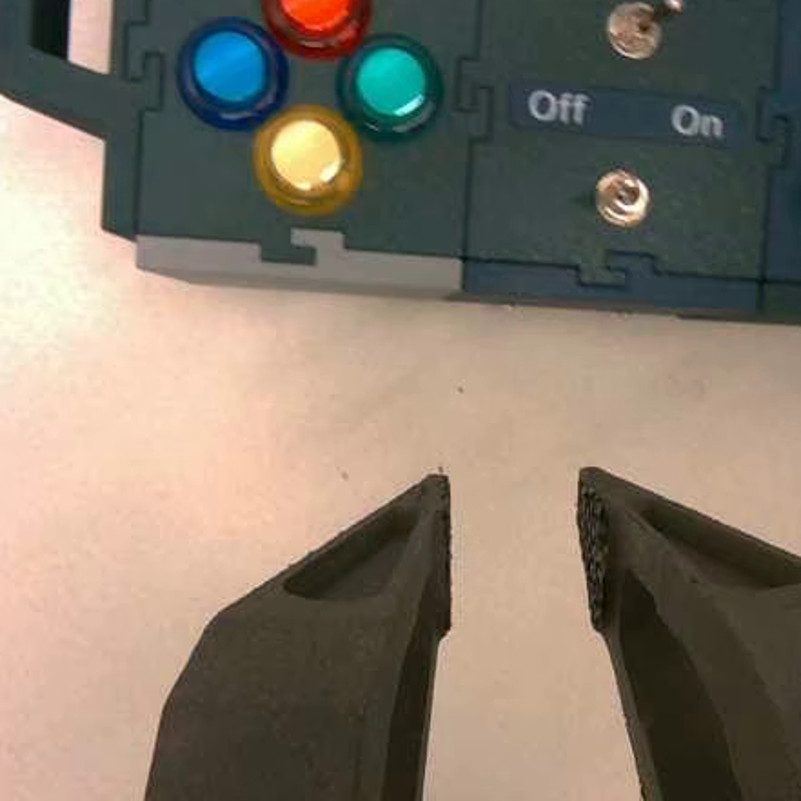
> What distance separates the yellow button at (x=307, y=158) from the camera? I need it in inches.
The depth of the yellow button at (x=307, y=158) is 9.2 in.
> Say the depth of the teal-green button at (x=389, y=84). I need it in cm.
The teal-green button at (x=389, y=84) sits 23.4 cm from the camera.
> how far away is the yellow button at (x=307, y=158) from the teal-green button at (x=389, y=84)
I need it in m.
distance from the teal-green button at (x=389, y=84) to the yellow button at (x=307, y=158) is roughly 0.033 m
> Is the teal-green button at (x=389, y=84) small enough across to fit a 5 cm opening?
Yes
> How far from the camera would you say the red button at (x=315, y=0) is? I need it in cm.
Along the camera's viewing axis, the red button at (x=315, y=0) is 23.1 cm out.
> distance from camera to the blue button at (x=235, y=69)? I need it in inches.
Seen from the camera, the blue button at (x=235, y=69) lies at a depth of 9.0 in.
